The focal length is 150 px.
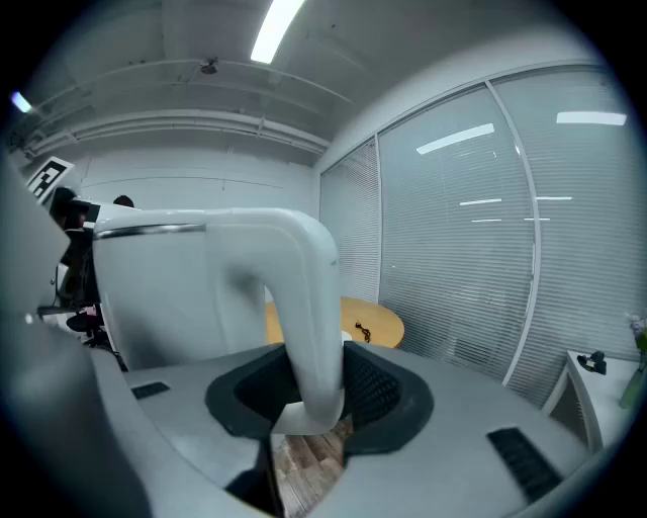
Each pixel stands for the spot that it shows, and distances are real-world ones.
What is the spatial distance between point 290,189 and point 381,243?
165.4cm

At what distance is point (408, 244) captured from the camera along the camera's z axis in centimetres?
108.4

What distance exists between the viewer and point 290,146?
220.5 cm

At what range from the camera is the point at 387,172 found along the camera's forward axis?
3.994 ft

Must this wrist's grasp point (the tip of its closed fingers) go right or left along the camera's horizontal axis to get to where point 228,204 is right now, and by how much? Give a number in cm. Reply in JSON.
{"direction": "left", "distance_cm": 128.6}

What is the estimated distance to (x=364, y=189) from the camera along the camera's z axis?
1468 mm

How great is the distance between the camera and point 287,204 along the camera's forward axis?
2164mm

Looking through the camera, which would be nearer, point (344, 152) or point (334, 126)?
point (344, 152)

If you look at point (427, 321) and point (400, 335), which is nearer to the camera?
point (400, 335)

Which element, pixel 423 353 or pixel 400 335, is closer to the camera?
pixel 400 335

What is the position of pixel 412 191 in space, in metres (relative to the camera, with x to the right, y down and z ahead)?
(0.685, -0.538, 1.034)

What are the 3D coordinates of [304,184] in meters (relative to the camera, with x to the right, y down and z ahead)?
(-0.322, -1.227, 2.299)

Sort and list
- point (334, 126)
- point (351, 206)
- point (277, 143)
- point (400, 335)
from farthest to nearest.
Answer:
point (277, 143) > point (334, 126) > point (351, 206) > point (400, 335)

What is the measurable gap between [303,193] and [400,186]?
1570 millimetres

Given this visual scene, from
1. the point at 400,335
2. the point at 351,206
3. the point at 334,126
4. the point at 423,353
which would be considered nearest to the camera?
the point at 400,335

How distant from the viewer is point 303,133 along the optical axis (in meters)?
1.713

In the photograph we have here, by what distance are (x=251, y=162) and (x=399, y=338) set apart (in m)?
2.654

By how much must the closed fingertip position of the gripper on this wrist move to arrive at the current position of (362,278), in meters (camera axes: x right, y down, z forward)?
(0.380, 0.125, 1.378)

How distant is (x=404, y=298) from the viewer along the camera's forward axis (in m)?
1.098

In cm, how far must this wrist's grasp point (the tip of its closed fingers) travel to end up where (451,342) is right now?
117.2

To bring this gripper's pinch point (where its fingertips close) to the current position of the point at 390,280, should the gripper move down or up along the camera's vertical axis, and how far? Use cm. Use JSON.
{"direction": "down", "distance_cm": 11.4}

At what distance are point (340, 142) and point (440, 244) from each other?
72.91 inches

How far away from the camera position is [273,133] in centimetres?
164.2

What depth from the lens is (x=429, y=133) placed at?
845mm

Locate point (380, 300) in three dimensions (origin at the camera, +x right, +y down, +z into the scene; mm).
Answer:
(497, 357, 1293)

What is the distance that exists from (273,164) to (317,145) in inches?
29.35

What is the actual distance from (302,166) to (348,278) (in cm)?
198.1
